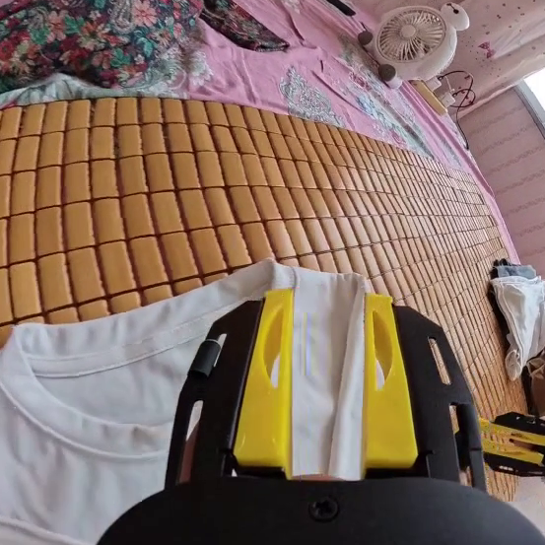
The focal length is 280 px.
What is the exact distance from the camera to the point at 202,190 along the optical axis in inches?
9.25

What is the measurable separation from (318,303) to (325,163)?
192 millimetres

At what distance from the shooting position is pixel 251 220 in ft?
0.808

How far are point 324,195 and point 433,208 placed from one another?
0.287 meters

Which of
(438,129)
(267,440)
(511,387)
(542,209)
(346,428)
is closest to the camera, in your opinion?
(267,440)

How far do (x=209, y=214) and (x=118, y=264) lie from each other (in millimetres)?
84

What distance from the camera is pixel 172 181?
8.78 inches

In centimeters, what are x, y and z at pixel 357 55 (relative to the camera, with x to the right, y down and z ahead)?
(18.3, -56.3, 56.5)

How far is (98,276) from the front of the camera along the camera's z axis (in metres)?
0.174

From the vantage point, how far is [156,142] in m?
0.227

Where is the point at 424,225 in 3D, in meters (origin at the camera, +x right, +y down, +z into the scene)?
(0.250, -0.083, 0.412)

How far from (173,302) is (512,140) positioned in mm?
1671

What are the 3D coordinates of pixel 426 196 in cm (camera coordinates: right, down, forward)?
(28.6, -15.1, 46.1)

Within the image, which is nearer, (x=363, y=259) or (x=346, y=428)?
(x=346, y=428)

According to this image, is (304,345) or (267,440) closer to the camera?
(267,440)

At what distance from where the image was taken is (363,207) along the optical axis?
1.099 feet

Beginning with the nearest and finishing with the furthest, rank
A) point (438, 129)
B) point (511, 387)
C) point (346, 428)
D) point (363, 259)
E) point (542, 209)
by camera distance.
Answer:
point (346, 428) → point (363, 259) → point (511, 387) → point (438, 129) → point (542, 209)

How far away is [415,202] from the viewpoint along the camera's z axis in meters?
0.425

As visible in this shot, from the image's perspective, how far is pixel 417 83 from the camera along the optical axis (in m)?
0.728

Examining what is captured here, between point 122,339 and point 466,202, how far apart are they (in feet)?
2.510

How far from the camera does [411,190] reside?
0.434 metres

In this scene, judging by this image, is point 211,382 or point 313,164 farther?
point 313,164

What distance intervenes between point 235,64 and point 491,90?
1.441 meters
